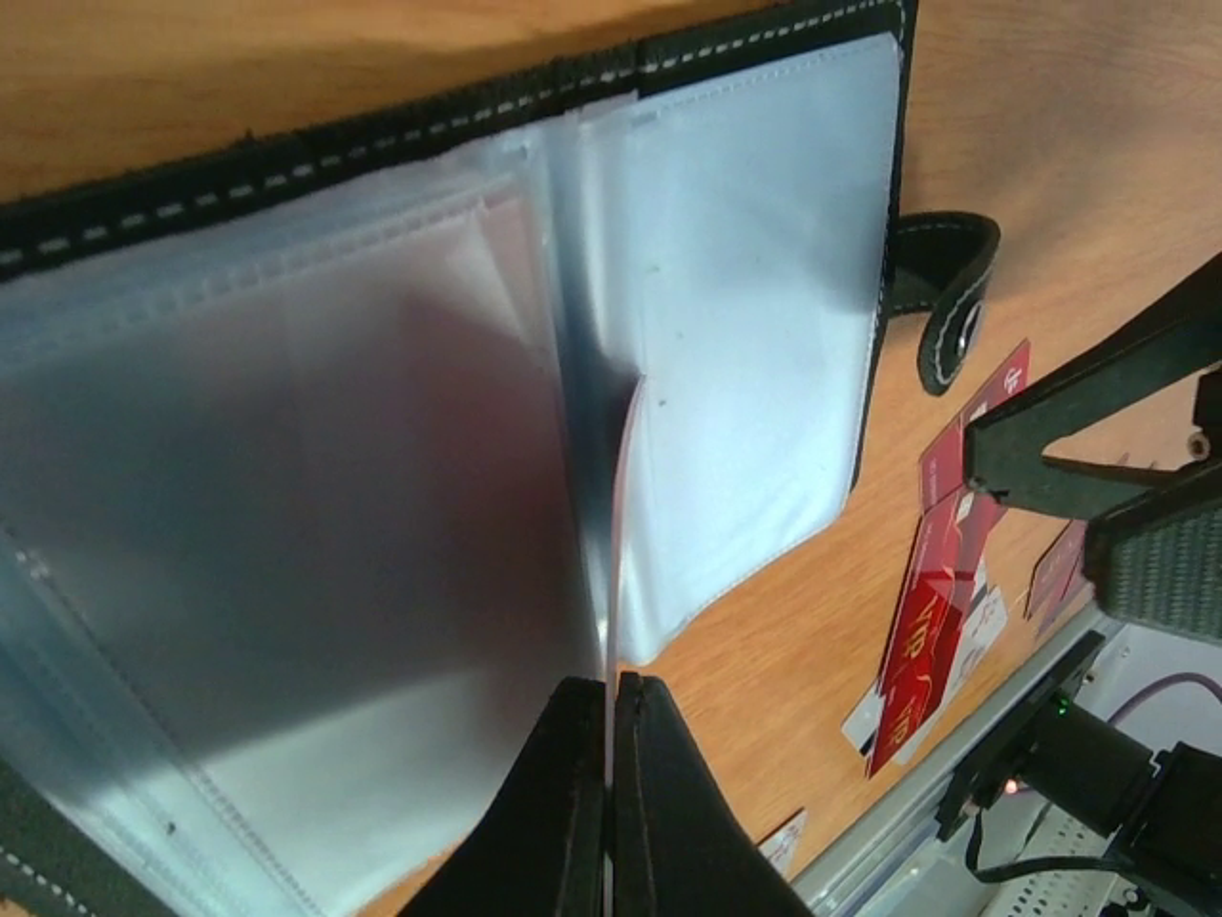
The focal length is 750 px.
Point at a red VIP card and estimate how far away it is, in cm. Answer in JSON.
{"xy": [944, 457], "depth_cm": 21.5}
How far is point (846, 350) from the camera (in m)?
0.136
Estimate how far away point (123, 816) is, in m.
0.085
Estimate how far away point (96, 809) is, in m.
0.083
